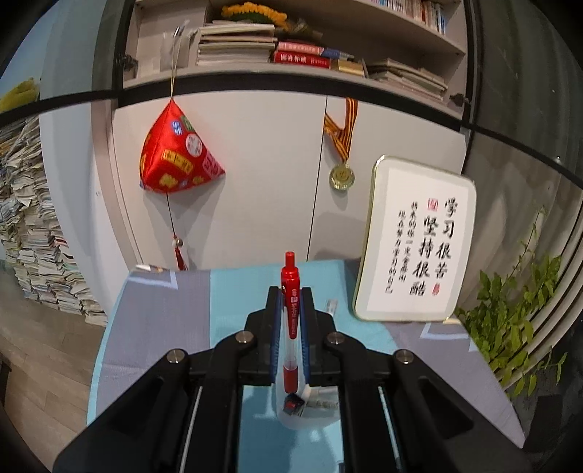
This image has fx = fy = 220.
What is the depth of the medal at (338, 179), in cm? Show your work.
True size ~ 6.6 cm
Endpoints: (332, 186), (351, 168)
Size in pixels = sqrt((351 - 332)**2 + (186 - 168)**2) = 26 px
Depth = focal length * true size / size in pixels = 220 * 6.6 / 26 = 55.8 cm
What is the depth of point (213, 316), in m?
0.295
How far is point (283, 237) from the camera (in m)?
0.617
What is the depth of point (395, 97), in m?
0.462
